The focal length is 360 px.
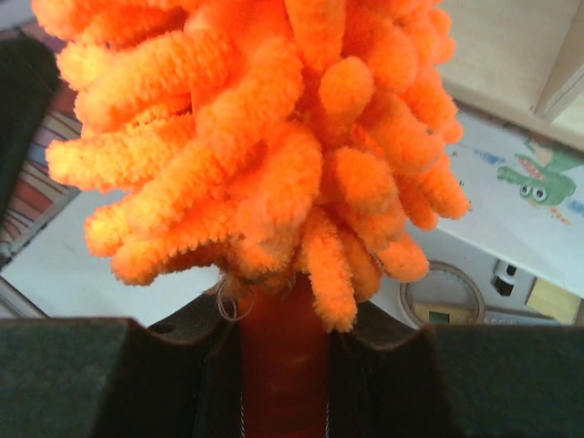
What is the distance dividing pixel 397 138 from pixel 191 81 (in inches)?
1.49

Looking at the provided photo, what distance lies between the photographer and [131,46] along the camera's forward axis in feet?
0.211

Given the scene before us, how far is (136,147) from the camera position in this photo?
64 mm

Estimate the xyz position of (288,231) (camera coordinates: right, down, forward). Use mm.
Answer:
(0, 1, 65)

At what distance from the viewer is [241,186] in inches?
2.65

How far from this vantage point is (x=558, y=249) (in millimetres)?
302

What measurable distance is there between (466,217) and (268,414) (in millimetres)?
280

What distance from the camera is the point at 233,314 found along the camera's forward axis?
8.8 centimetres

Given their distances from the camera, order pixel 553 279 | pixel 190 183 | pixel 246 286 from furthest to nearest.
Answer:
pixel 553 279
pixel 246 286
pixel 190 183

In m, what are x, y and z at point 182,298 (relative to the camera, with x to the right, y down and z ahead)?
(-0.130, 0.090, 0.430)

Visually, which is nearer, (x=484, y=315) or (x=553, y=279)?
(x=553, y=279)

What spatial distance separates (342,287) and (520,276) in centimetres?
44.6

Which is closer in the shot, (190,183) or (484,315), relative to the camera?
(190,183)

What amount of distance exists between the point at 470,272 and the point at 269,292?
1.376ft

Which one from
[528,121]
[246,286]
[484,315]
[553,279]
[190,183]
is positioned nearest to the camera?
[190,183]

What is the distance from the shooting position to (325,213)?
74mm

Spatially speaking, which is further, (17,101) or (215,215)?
(17,101)

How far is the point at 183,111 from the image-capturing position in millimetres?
66

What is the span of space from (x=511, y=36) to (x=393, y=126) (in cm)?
25.4

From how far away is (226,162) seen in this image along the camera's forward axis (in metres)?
0.063

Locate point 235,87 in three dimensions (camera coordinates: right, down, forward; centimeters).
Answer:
(-0.9, -2.3, 6.1)

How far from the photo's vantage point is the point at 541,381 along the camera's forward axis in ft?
0.104

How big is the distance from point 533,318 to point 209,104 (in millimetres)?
467
